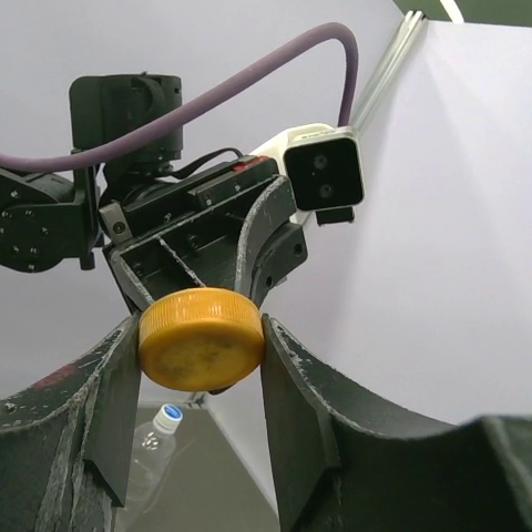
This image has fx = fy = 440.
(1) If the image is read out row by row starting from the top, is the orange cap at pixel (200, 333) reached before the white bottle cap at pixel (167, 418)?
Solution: yes
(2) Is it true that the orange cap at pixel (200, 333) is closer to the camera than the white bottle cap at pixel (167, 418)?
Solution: yes
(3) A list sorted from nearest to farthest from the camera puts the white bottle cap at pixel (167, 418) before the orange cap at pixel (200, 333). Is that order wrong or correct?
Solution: wrong
